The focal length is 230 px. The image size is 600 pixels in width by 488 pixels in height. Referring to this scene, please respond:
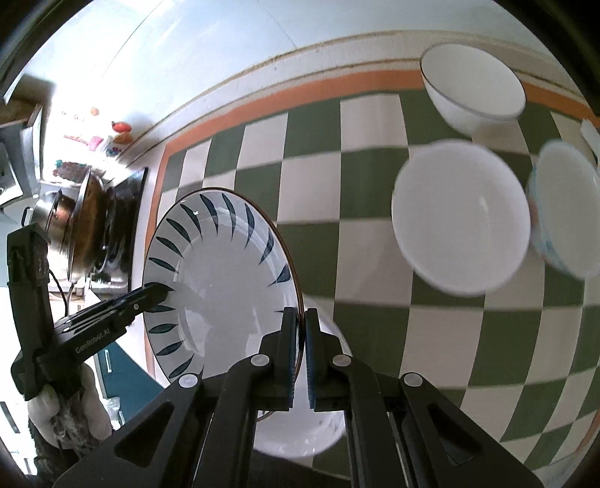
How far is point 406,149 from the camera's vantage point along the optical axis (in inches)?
8.34

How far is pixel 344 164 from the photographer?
242 mm

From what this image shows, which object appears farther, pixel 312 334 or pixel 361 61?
pixel 361 61

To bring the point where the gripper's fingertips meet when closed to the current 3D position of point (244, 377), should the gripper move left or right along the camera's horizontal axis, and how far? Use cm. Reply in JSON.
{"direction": "left", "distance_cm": 1.9}

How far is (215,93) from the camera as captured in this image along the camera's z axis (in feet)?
1.046

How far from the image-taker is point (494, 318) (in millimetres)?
157

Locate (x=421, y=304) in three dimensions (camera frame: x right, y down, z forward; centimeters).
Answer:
(11.3, 4.6, 19.4)

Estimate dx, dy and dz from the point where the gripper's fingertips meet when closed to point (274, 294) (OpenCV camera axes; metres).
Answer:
(-0.018, -0.011, 0.021)

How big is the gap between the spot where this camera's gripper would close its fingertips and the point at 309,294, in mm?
117

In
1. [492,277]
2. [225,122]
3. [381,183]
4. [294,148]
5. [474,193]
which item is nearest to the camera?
[492,277]

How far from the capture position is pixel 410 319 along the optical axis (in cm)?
19.7

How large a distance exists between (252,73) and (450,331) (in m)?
0.428

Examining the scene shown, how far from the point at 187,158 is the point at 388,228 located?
38.0cm

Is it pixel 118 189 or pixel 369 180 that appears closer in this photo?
pixel 369 180

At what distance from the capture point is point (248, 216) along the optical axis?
0.473ft

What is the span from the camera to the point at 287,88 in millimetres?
293

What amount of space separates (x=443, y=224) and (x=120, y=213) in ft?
2.191

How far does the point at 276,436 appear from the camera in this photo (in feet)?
0.698

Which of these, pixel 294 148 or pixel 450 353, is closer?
pixel 450 353

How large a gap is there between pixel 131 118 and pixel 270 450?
66.7 centimetres

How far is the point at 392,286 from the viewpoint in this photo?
20.9 centimetres

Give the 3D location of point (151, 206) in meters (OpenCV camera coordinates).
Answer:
(-0.326, -0.105, 0.431)

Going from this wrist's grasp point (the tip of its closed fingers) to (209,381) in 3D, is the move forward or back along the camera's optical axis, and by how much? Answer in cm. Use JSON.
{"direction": "back", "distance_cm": 6.0}

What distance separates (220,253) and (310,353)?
0.369ft

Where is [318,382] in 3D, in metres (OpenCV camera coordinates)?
(0.006, 0.043, 0.070)

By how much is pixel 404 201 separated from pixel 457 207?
0.050 metres

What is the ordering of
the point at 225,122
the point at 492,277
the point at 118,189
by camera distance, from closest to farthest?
the point at 492,277 < the point at 225,122 < the point at 118,189
